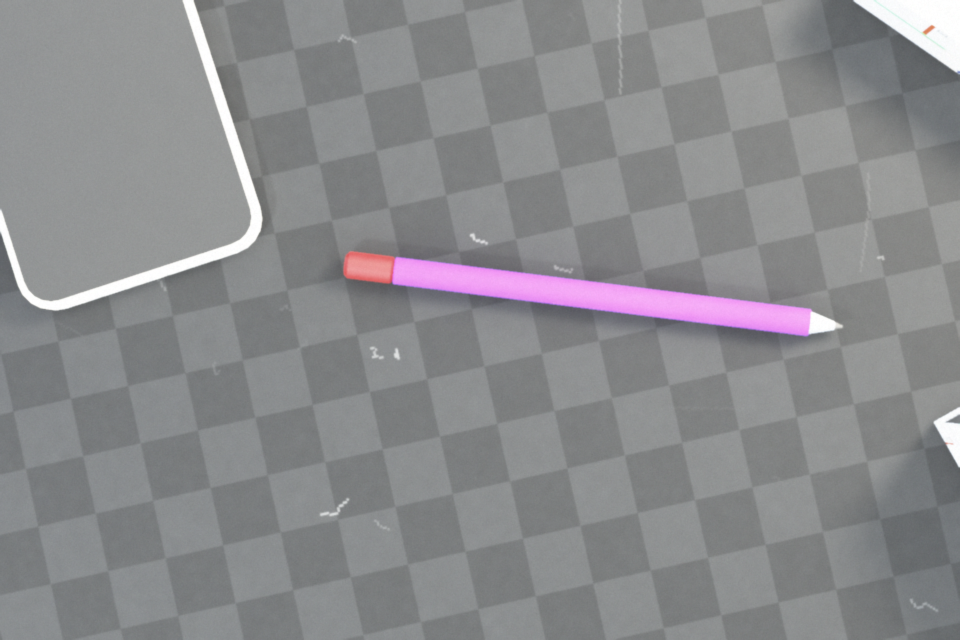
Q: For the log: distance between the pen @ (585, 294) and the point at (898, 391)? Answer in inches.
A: Roughly 3.8 in.
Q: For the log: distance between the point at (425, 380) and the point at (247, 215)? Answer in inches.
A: Roughly 2.8 in.
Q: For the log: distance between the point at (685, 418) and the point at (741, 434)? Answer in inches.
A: Roughly 0.7 in.
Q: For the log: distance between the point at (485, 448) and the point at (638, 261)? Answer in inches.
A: Roughly 2.8 in.
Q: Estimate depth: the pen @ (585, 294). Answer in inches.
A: Roughly 22.2 in.
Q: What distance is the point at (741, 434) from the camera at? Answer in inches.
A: Roughly 22.4 in.
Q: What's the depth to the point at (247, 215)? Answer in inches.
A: Roughly 22.2 in.
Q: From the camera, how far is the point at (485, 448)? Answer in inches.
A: Roughly 22.4 in.
